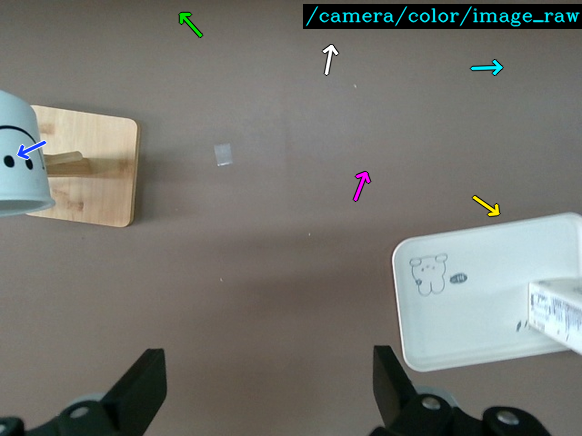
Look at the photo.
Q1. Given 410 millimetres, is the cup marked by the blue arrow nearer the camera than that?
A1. Yes

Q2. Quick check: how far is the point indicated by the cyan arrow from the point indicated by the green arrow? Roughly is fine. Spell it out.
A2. Four hundred sixty-nine millimetres

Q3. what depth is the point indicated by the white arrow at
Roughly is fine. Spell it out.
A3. Five hundred six millimetres

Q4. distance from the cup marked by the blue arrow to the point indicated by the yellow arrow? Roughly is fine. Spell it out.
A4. Five hundred ninety millimetres

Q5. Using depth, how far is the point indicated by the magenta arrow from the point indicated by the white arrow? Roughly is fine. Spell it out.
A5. One hundred eighty-nine millimetres

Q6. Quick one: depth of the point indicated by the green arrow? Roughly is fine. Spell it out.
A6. Four hundred ninety-eight millimetres

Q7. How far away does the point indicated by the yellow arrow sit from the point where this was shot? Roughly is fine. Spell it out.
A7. Five hundred thirty-eight millimetres

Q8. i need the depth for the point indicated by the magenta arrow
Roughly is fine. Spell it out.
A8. Five hundred twenty-nine millimetres

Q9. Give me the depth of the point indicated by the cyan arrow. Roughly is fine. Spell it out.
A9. Five hundred twelve millimetres

